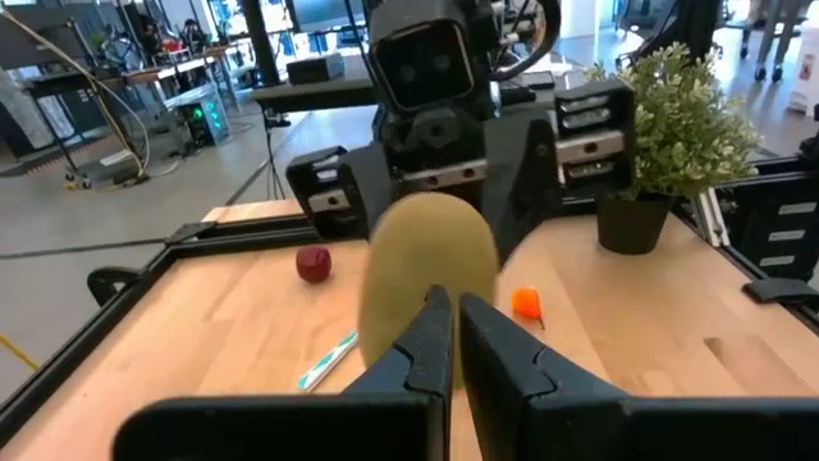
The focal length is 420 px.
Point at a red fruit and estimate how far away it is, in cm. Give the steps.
Position in the image: (314, 261)
Edges: (314, 246), (314, 282)
Span in pixels = 282 - 246 = 36 px
Real span: about 4.4 cm
Depth = focal length * real span / span in pixels = 420 * 4.4 / 36 = 51.3 cm
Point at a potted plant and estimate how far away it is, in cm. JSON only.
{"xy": [698, 138], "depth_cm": 37.5}
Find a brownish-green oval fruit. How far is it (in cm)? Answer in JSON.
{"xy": [433, 249], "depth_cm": 12.7}
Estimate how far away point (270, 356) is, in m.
0.415
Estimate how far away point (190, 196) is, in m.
3.248
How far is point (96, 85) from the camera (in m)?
3.600
